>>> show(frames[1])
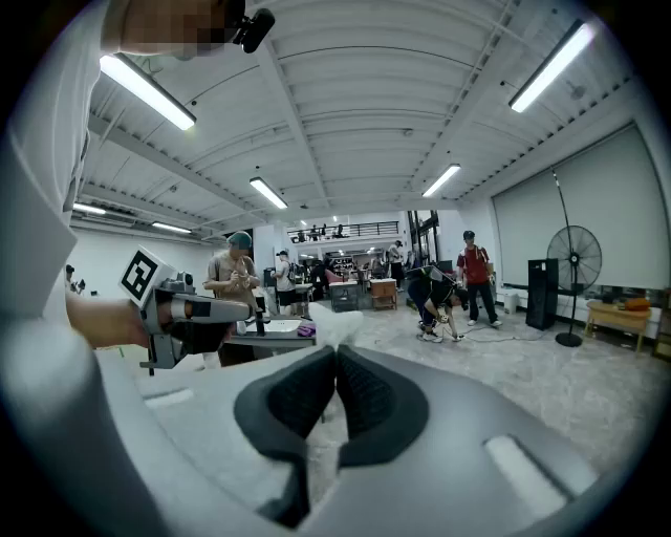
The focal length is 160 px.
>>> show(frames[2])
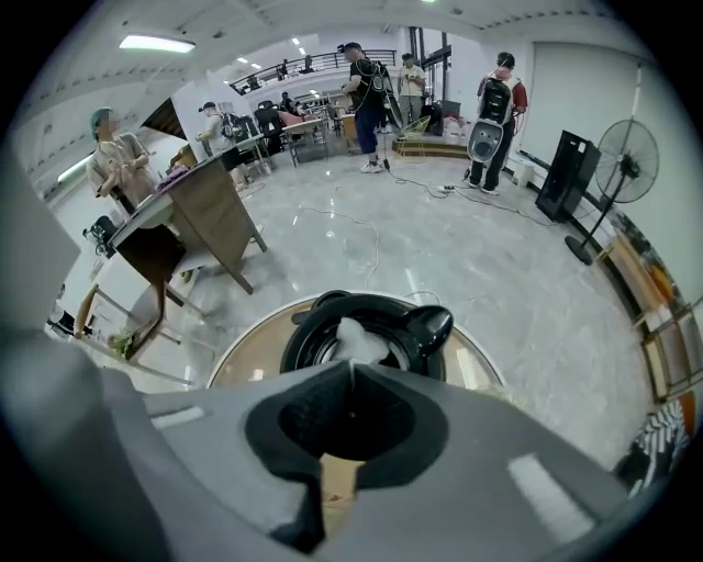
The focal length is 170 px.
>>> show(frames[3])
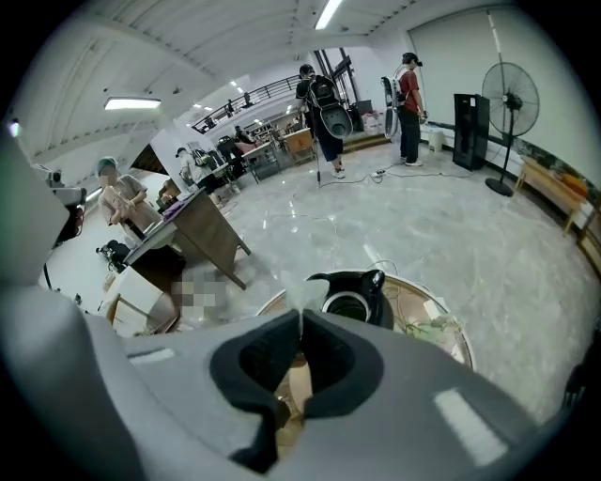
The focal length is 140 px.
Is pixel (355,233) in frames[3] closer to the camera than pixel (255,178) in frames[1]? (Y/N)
Y
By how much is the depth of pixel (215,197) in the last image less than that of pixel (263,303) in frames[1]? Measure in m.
0.75 meters
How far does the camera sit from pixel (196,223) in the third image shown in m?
0.80 meters
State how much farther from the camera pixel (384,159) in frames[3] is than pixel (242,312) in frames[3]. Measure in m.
1.15 meters
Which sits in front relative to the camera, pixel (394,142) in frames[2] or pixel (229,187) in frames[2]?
Pixel (229,187) in frames[2]
